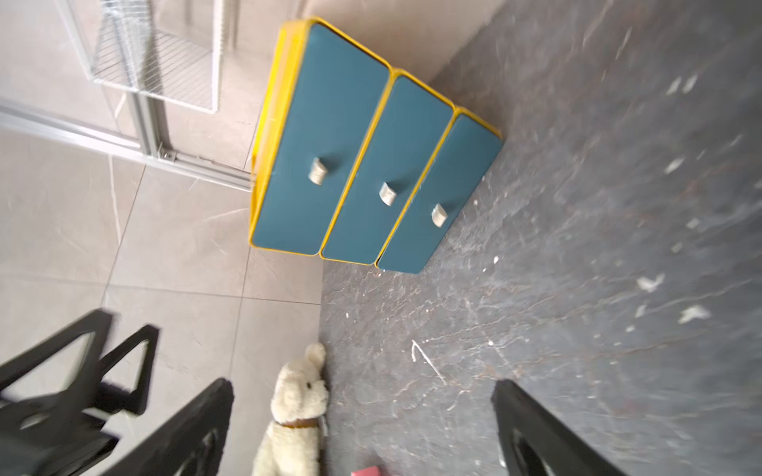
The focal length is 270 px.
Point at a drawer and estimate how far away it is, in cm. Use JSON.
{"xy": [416, 114], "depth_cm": 23.7}
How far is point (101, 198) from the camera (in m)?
0.57
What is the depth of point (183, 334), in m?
0.58
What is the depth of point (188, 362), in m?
0.57
